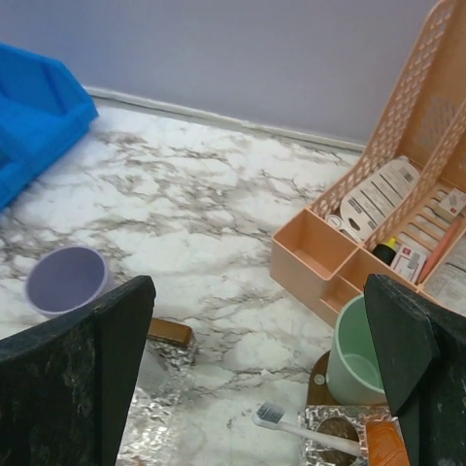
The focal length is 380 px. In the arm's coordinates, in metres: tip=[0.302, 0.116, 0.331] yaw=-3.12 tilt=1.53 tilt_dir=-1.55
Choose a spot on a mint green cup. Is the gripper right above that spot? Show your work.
Mint green cup: pixel (353, 376)
Where the gripper would land: (255, 433)
Error right in the picture ~ 0.074 m
Error up in the picture ~ 0.012 m
Picture right, in the arm's axes = (cos(yaw), sin(yaw)) = (cos(-3.12), sin(-3.12)) = (-1.000, -0.022)
Picture up, in the arm's axes = (-sin(yaw), cos(yaw)) = (0.022, -1.000)
Move = error right * picture right + error up * picture up = 0.074 * (-1.000, -0.022) + 0.012 * (0.022, -1.000) = (-0.074, -0.014) m
Goal = tip + move = (0.302, 0.116) + (-0.074, -0.014) = (0.228, 0.102) m
Length of the move = sqrt((-0.074)**2 + (-0.014)**2) = 0.075 m
Lined up (within 0.02 m)? 0.075 >= 0.02, so no
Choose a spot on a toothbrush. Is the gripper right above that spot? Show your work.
Toothbrush: pixel (269, 415)
Where the gripper would land: (255, 433)
Error right in the picture ~ 0.010 m
Error up in the picture ~ -0.015 m (as if seen from straight overhead; perspective puts the point's pixel above the landing spot)
Picture right, in the arm's axes = (cos(yaw), sin(yaw)) = (cos(-3.12), sin(-3.12)) = (-1.000, -0.022)
Picture up, in the arm's axes = (-sin(yaw), cos(yaw)) = (0.022, -1.000)
Move = error right * picture right + error up * picture up = 0.010 * (-1.000, -0.022) + (-0.015) * (0.022, -1.000) = (-0.010, 0.015) m
Goal = tip + move = (0.302, 0.116) + (-0.010, 0.015) = (0.292, 0.131) m
Length of the move = sqrt((-0.010)**2 + 0.015**2) = 0.018 m
Lined up (within 0.02 m)? 0.018 < 0.02, so yes
